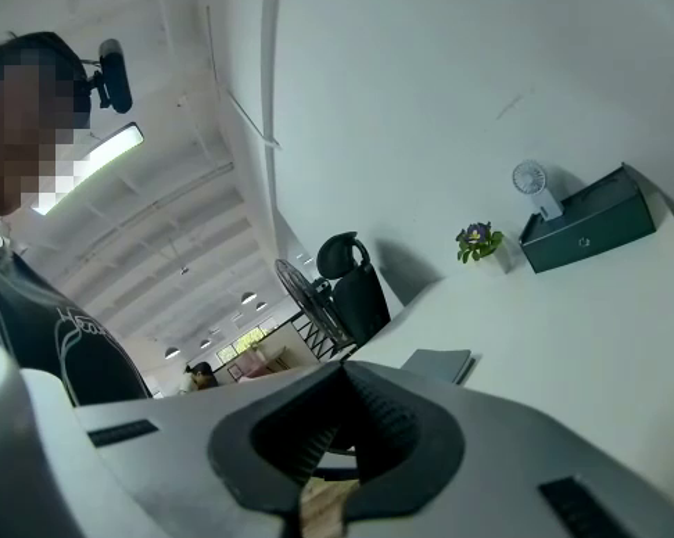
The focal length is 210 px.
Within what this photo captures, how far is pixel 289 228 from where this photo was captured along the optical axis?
296.0 cm

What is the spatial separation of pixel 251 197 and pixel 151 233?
206.6cm

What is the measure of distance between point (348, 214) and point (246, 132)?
4.437 ft

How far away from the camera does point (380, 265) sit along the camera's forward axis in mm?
1108

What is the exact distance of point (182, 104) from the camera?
5.002ft

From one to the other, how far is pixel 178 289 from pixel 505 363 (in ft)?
18.584

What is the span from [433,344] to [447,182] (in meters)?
0.437

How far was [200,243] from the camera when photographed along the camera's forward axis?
3960mm

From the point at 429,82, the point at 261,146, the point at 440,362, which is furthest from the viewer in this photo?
the point at 261,146

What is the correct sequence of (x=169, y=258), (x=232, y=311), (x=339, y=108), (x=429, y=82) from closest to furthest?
(x=429, y=82) < (x=339, y=108) < (x=169, y=258) < (x=232, y=311)

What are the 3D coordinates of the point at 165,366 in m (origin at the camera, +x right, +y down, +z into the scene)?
(-4.764, 2.801, 4.715)

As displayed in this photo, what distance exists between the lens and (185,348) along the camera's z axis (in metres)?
4.886

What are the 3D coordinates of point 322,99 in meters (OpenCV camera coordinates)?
(-0.068, -0.700, 0.707)

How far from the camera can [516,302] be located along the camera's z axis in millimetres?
309

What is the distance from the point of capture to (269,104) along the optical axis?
1.050 m

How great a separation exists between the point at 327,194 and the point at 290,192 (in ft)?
2.074

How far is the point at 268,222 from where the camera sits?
288.5 centimetres

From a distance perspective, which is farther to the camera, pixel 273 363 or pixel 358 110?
pixel 273 363

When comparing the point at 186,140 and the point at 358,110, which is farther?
the point at 186,140

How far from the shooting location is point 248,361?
8.555ft

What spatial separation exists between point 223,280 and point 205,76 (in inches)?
167.35

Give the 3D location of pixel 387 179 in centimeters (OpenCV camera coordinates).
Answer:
(18.5, -32.6, 70.8)
